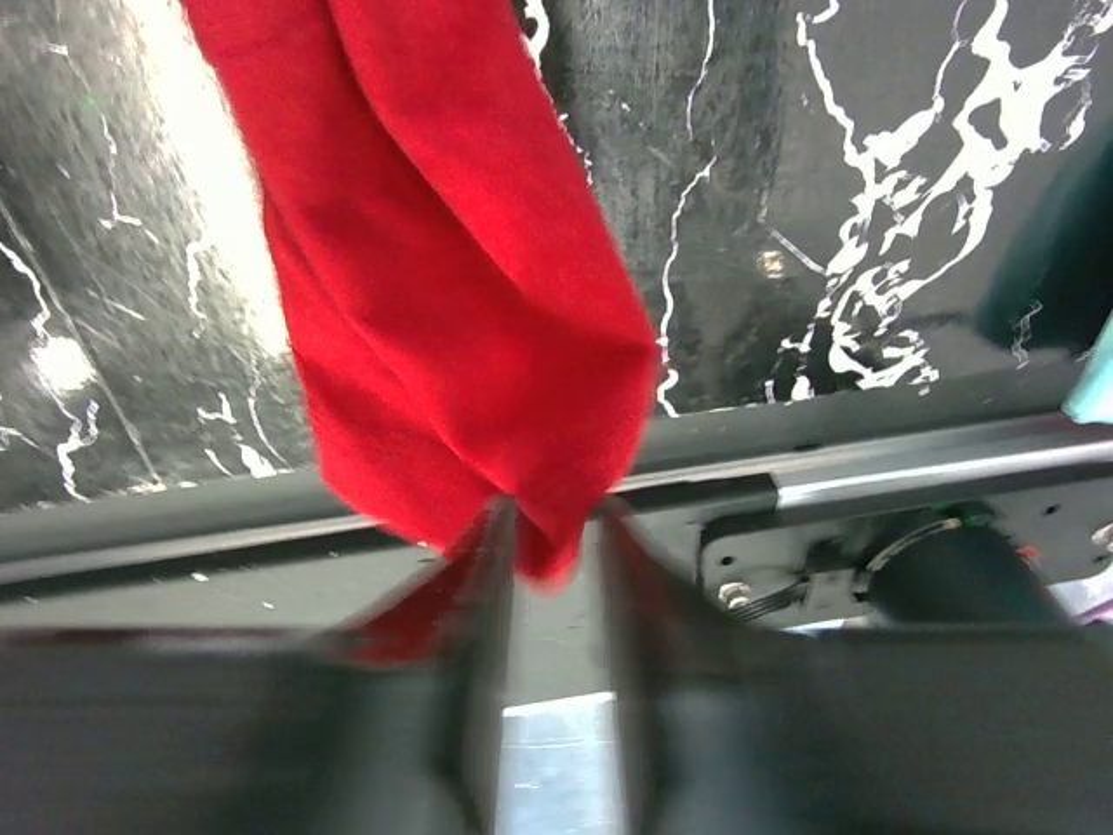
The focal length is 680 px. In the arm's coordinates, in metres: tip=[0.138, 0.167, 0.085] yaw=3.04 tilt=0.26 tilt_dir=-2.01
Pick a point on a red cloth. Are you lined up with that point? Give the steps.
Red cloth: at (473, 340)
Going straight down, the gripper lands at: (547, 447)
Error right in the image ≈ -0.017 m
Error up in the image ≈ 0.019 m
Image right, in the arm's axes = (cos(yaw), sin(yaw)) = (cos(3.04), sin(3.04)) = (-0.995, 0.101)
Image up, in the arm's axes = (-sin(yaw), cos(yaw)) = (-0.101, -0.995)
Move = error right × image right + error up × image up = -0.017 × (-0.995, 0.101) + 0.019 × (-0.101, -0.995) = (0.015, -0.021) m
New position = tip + move = (0.138, 0.167) + (0.015, -0.021) = (0.153, 0.146) m
Distance to move = √(0.015² + (-0.021)²) = 0.026 m
Lined up (within 0.02 m)? 0.026 ≥ 0.02, so no
